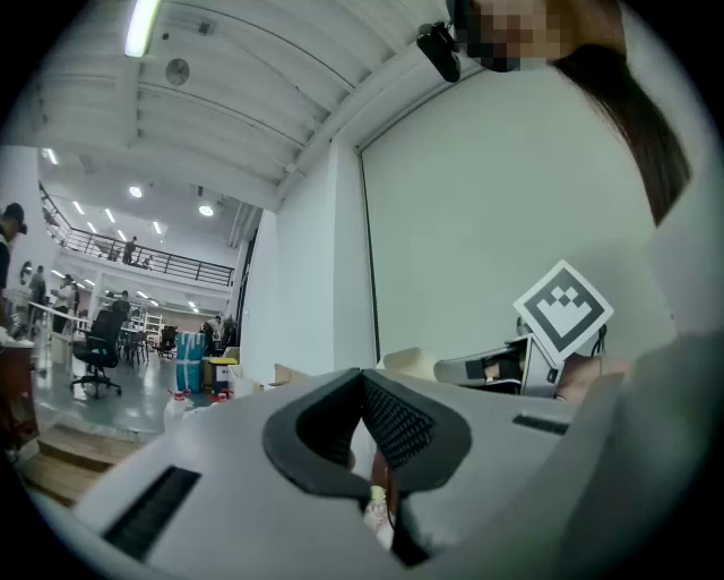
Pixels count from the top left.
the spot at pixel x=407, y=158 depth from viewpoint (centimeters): 87.4
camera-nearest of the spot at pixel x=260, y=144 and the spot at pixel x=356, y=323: spot at pixel x=356, y=323
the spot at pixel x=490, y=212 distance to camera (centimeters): 53.5
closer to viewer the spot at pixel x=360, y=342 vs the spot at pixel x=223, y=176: spot at pixel x=360, y=342
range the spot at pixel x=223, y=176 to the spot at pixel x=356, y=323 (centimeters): 212.6
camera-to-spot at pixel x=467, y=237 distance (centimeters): 58.8
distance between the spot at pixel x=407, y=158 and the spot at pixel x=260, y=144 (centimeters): 150.3
